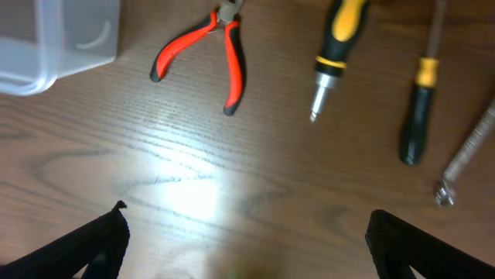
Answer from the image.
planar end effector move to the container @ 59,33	Left 106 millimetres, up 66 millimetres
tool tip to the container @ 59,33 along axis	80 millimetres
